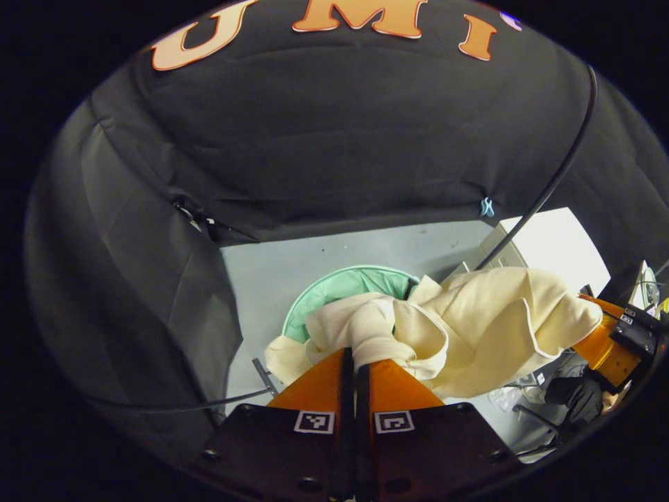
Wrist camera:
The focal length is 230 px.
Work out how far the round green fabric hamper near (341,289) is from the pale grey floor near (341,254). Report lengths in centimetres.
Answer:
57.6
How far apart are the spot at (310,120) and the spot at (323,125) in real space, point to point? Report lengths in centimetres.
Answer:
4.9
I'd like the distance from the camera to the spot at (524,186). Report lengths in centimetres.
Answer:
96.3
